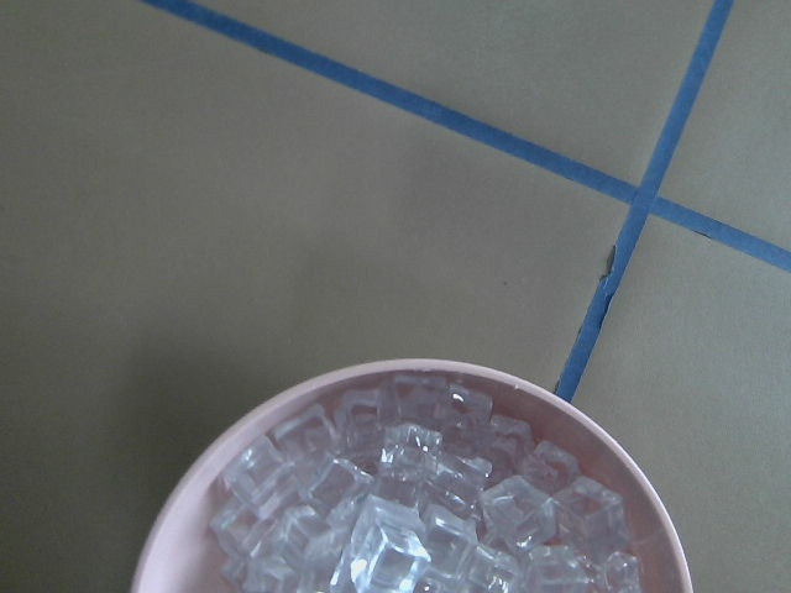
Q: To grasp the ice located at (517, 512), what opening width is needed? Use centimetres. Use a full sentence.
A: Edge to edge, the ice located at (517, 512) spans 3.0 centimetres.
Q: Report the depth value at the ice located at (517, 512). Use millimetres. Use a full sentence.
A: Along the camera's viewing axis, the ice located at (517, 512) is 239 millimetres out.
